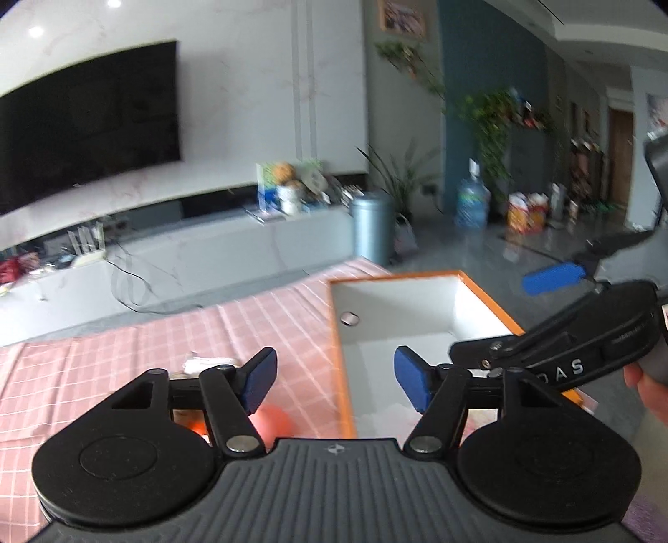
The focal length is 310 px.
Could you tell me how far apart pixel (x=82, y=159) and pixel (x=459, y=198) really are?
2.66 m
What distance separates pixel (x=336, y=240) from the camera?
1.81 m
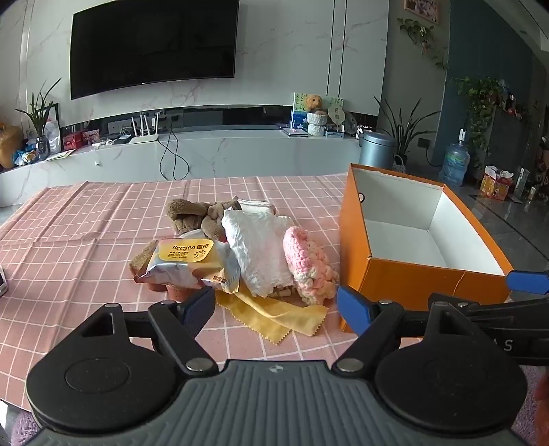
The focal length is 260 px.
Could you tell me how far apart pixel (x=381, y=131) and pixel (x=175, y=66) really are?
1.67 m
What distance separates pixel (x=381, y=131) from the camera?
1.93 m
